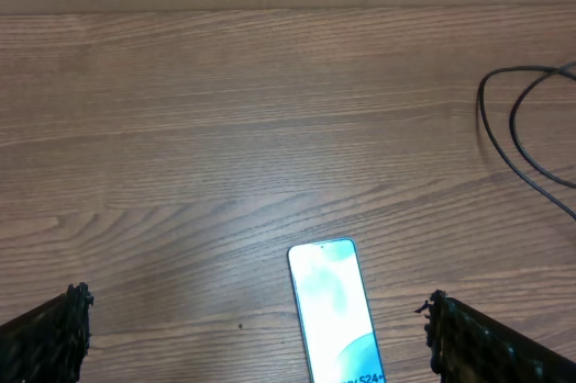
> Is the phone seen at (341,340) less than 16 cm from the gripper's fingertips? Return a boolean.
false
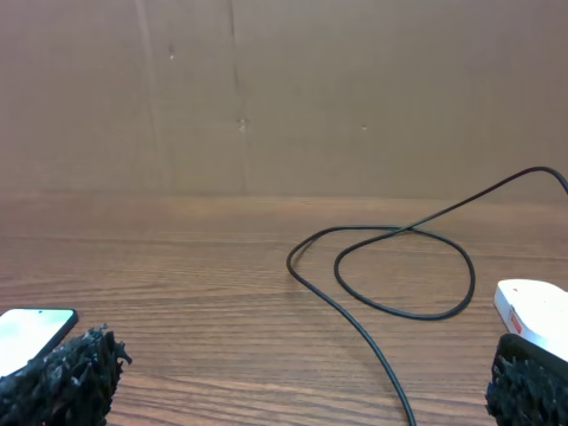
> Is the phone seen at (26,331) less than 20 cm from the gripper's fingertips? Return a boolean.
false
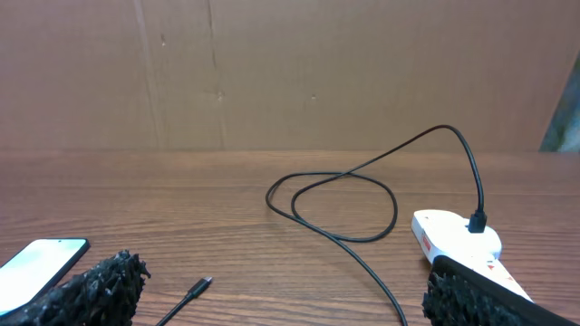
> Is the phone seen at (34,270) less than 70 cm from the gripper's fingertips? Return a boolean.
true
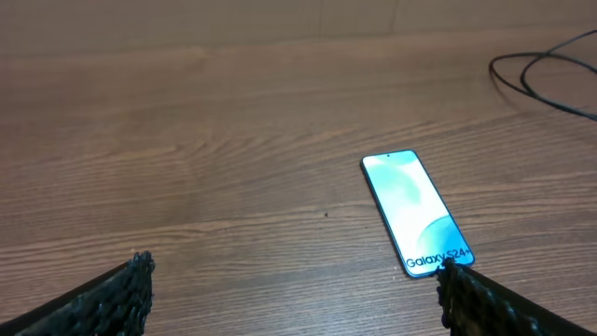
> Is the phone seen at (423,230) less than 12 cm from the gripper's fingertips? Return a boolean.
false
